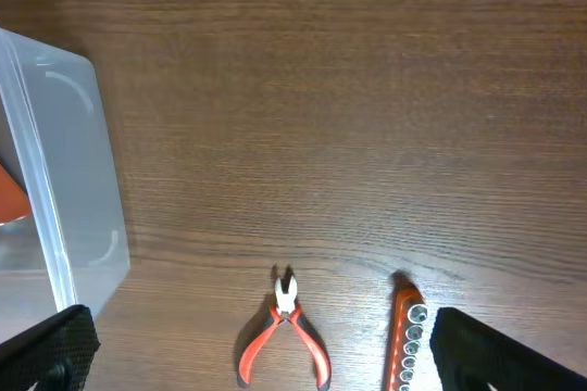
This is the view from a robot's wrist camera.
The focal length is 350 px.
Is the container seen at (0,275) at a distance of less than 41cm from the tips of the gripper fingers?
Yes.
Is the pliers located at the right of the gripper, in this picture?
Yes.
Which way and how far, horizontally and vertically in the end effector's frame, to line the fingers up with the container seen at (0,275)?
21.9cm left; 11.2cm down.
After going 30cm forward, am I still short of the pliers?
No.
